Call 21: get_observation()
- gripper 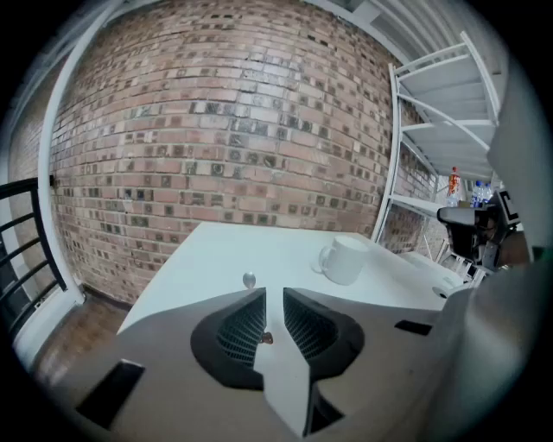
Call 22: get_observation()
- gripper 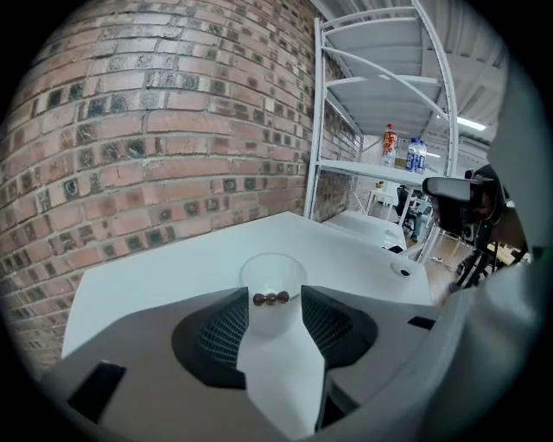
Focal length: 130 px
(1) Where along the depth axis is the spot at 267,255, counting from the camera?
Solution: 17.9 centimetres
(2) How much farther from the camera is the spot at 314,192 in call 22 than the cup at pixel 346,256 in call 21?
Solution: 43.6 centimetres
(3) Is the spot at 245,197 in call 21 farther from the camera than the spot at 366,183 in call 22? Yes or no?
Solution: No
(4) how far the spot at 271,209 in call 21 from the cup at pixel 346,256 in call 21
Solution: 36.9 centimetres
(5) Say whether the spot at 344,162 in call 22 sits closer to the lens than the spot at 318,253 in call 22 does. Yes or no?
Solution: No
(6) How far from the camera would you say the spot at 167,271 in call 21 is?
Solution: 20.6 centimetres
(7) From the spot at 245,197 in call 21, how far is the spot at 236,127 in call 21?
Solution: 27.8 centimetres
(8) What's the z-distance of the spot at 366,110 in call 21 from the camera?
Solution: 49.8 centimetres
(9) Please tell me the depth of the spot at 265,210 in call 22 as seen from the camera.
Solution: 56.0 centimetres
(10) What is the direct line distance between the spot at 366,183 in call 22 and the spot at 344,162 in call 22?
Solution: 211.7 centimetres
